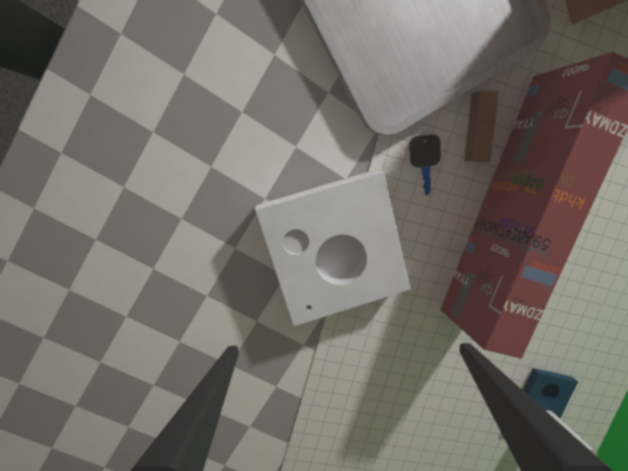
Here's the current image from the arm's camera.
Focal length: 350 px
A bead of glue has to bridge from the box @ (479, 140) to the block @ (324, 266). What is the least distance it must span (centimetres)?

About 8 cm.

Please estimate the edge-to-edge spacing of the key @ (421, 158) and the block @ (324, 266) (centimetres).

About 3 cm.

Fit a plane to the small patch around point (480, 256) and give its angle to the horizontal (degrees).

About 90 deg.

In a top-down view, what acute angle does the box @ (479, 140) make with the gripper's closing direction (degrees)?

About 88 deg.

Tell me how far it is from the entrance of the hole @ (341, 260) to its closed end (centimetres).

About 2 cm.

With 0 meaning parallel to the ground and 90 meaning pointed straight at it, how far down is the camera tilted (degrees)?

About 76 deg.

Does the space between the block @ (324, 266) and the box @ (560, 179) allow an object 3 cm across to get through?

Yes.

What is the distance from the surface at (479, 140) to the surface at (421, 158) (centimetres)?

About 5 cm.

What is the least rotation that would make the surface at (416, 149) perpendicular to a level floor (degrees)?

About 89 deg.

